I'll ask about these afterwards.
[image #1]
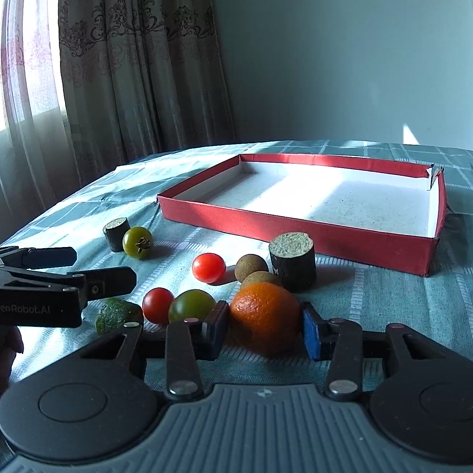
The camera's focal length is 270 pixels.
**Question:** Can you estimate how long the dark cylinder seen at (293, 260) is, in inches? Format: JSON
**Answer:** {"value_in": 1.8}

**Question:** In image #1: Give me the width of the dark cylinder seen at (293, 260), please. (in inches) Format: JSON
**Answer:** {"value_in": 1.2}

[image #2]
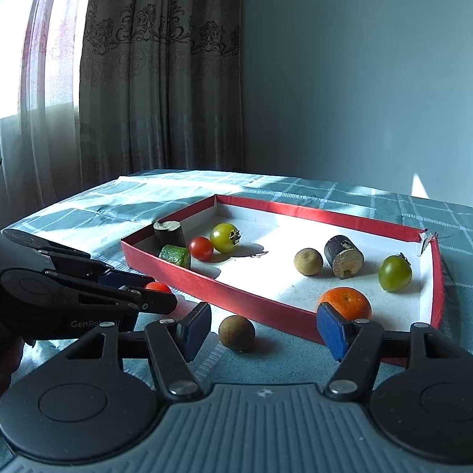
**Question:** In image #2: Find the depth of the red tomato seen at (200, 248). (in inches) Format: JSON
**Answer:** {"value_in": 11.5}

